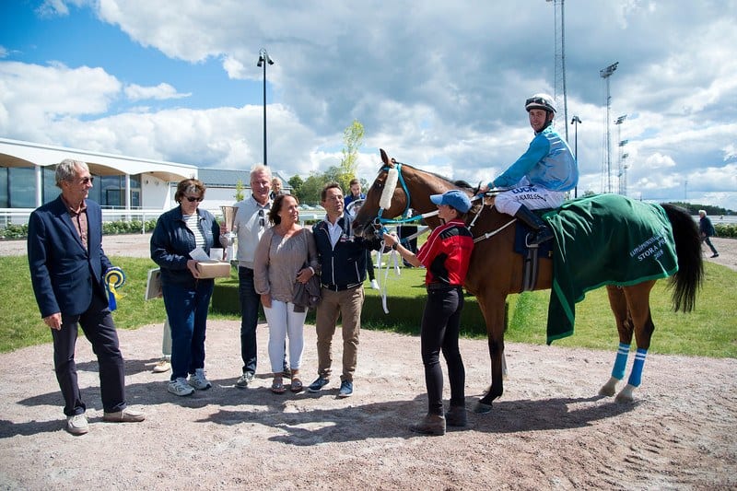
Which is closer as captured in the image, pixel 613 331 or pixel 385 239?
pixel 385 239

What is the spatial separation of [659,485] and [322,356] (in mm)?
2993

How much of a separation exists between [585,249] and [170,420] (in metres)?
4.03

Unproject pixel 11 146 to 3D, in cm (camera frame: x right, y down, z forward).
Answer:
(-1761, -491, 2405)

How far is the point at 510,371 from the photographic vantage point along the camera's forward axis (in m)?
5.67

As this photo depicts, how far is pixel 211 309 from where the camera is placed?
30.5 ft

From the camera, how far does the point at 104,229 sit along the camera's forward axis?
24109 millimetres

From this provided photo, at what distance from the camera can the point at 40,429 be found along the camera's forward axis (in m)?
4.00

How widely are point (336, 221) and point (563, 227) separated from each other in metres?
2.14

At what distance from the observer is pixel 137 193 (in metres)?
36.3

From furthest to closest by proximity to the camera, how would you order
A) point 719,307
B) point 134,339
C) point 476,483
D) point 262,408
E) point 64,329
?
point 719,307
point 134,339
point 262,408
point 64,329
point 476,483

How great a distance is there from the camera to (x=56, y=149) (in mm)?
26281

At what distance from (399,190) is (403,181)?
0.33 feet

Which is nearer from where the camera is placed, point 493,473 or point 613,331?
point 493,473

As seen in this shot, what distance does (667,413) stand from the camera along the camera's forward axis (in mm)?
4391

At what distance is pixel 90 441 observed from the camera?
12.4 feet

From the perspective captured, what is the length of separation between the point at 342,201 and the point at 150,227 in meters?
25.3

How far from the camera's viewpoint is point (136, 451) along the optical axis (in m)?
3.59

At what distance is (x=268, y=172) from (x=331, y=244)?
1069mm

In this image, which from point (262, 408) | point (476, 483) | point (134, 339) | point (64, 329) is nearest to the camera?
point (476, 483)

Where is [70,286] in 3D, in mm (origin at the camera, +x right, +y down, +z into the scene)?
(-2332, 324, 3814)

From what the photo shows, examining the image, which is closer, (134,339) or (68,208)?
(68,208)

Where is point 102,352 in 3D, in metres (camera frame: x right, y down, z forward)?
(-2.22, 0.89, 4.07)
